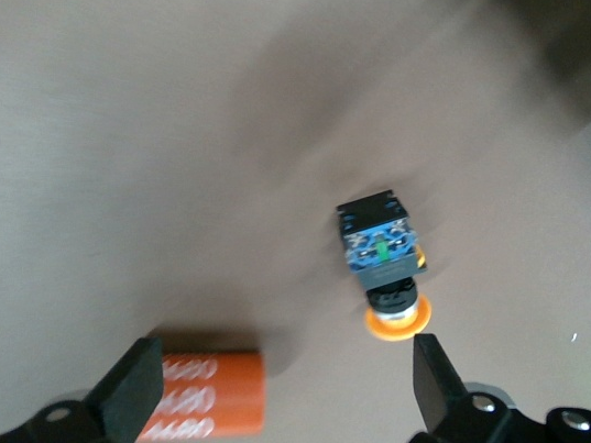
**Which way, and how far, should the hand shift sideways to be centered on the orange cylinder seen at <206, 395>?**
5 centimetres left

**If the hand keeps moving straight where it points, how far until the fingertips are level with the orange cylinder seen at <206, 395>?**
7 centimetres

